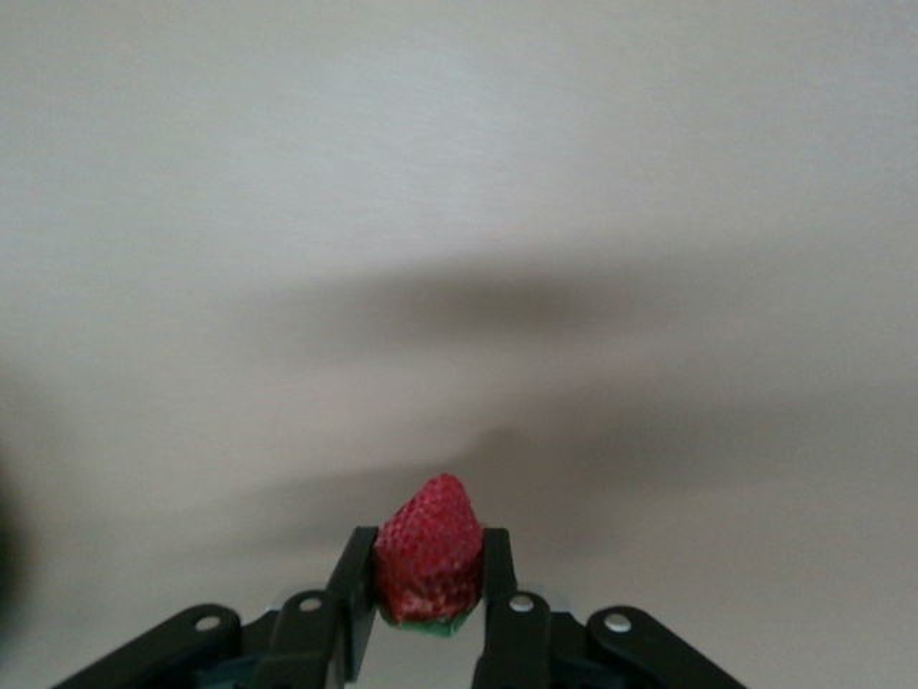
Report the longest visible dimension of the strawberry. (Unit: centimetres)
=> Roughly 4.1 centimetres at its longest.
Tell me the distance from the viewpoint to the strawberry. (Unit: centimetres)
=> 14.3 centimetres from the camera.
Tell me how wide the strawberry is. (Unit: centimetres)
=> Maybe 2.9 centimetres.
